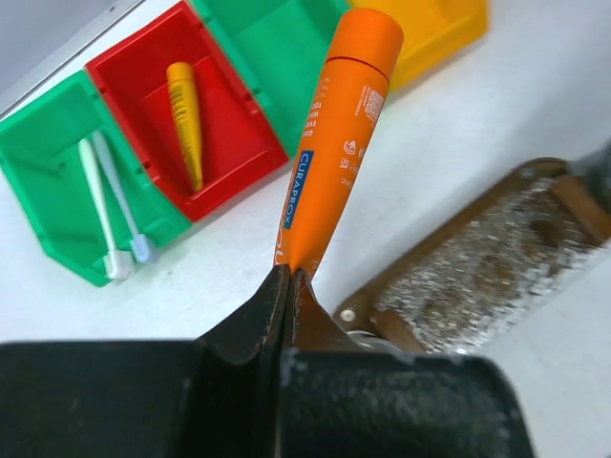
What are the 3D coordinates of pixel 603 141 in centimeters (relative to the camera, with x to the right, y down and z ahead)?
(31.1, -9.5, 38.3)

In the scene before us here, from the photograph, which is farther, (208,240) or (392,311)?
(208,240)

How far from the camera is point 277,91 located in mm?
419

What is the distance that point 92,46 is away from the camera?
465mm

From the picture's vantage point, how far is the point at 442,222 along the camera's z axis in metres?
0.391

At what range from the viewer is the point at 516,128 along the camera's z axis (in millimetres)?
393

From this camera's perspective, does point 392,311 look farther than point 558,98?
No

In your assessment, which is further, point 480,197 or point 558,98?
point 558,98

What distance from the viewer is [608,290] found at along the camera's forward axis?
1.213 feet

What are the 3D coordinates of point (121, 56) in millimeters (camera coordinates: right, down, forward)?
(-179, -174, 365)

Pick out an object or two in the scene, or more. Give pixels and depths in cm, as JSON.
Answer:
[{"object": "red bin", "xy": [234, 144], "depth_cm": 41.5}, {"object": "tube", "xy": [334, 144], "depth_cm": 14.5}, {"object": "yellow toothpaste", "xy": [186, 118], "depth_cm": 39.1}]

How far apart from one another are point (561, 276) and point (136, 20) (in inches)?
20.99

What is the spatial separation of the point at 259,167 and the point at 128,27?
270 mm

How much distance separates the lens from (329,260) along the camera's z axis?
0.399m

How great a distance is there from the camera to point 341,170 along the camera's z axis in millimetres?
146

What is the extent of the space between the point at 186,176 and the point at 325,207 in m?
0.306

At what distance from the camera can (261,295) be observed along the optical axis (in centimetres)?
11.1

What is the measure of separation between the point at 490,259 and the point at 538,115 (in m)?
0.202
